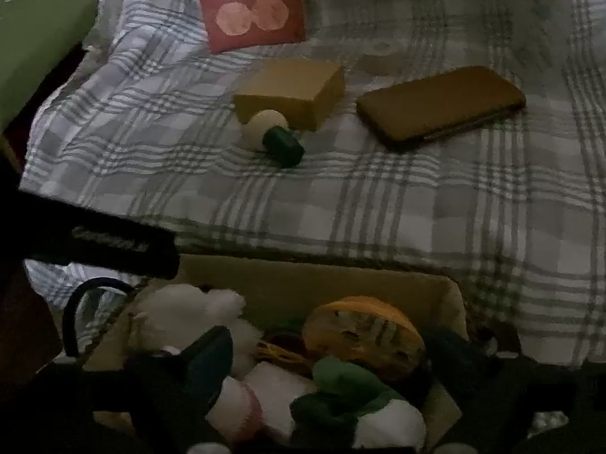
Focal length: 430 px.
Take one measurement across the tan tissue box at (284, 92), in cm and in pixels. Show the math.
Actual span ≈ 10.1 cm
Opposite edges: (238, 87), (340, 98)
Apparent span = sqrt((340 - 238)^2 + (98 - 87)^2) = 103 px
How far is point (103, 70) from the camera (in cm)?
48.0
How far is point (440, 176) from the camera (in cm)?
31.2
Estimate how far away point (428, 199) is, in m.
0.299
